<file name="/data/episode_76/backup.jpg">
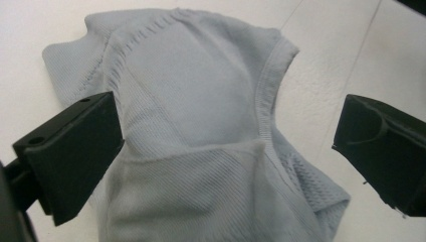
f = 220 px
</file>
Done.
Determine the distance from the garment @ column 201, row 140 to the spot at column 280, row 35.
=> 9.1 cm
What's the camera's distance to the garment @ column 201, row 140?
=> 9.2 cm
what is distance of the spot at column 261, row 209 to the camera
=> 8.9 cm
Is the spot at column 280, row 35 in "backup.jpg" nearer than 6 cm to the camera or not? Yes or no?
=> no
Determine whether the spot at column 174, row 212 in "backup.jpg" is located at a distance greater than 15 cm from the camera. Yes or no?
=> no
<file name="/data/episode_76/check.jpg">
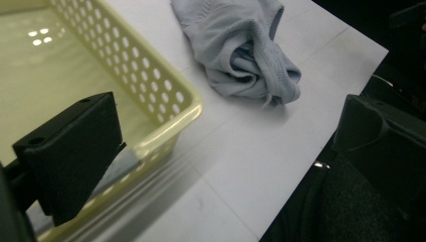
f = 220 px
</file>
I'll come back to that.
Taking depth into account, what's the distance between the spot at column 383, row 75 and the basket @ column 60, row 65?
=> 111.2 cm
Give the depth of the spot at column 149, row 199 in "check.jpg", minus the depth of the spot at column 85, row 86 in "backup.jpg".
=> 4.1 cm
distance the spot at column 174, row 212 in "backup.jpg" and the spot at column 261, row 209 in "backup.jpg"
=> 3.5 cm
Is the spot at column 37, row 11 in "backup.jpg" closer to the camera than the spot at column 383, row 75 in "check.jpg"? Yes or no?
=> yes
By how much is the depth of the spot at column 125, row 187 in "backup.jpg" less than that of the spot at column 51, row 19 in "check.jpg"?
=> 18.4 cm
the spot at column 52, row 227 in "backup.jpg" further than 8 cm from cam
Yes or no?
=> yes
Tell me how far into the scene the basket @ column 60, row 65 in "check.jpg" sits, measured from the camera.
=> 24.2 cm
